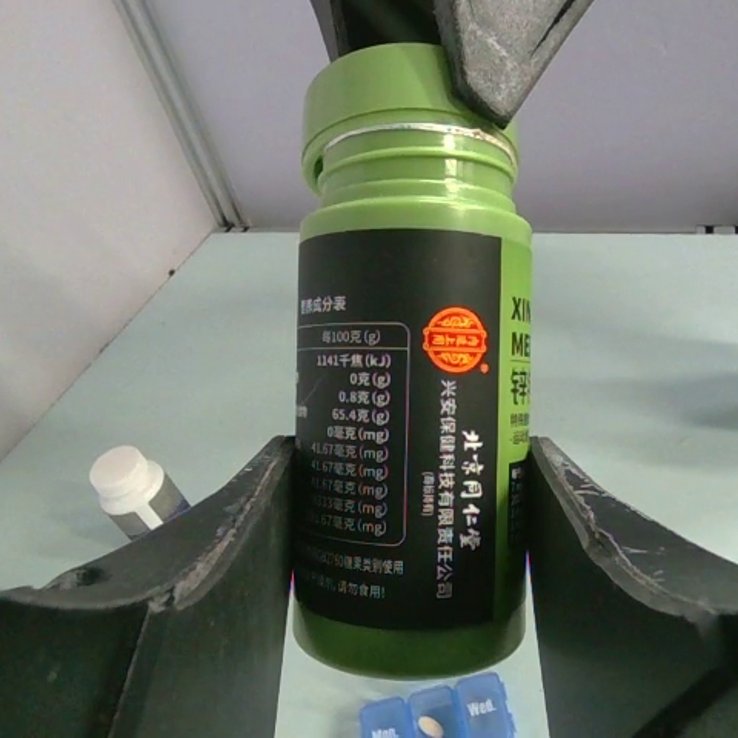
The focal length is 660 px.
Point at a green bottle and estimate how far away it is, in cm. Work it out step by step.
Position in the image: (415, 234)
Endpoints: (406, 677), (420, 45)
Span in the image = √((420 - 406)² + (677 - 45)²) = 632 px
Physical span ≈ 11.9 cm
Depth = focal length · physical span / span in the image = 660 · 11.9 / 632 = 12.4 cm
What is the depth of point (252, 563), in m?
0.099
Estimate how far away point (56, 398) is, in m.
0.716
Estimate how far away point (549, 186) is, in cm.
79.3
